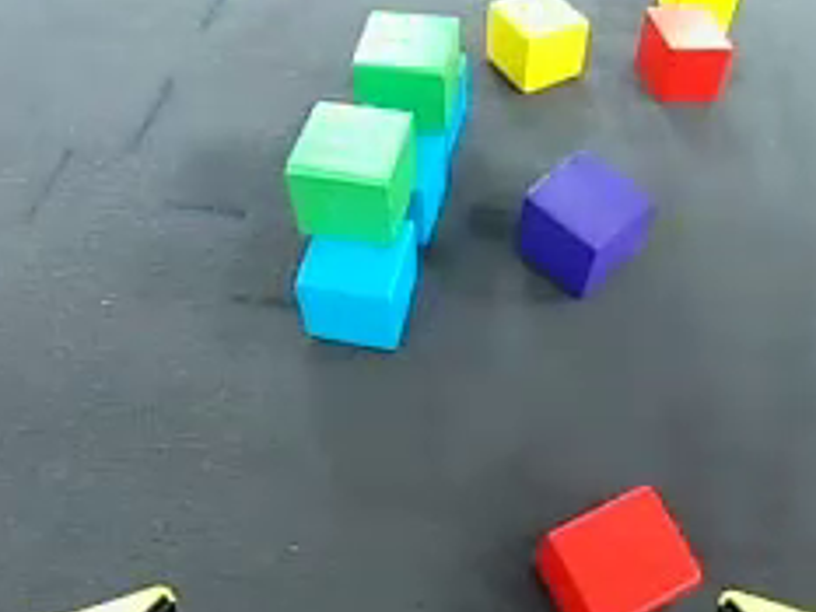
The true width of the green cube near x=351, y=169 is 34 millimetres.
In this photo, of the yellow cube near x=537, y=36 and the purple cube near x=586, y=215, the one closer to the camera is the purple cube.
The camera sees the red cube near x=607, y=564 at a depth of 173 millimetres.
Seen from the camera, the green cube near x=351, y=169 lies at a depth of 198 millimetres.
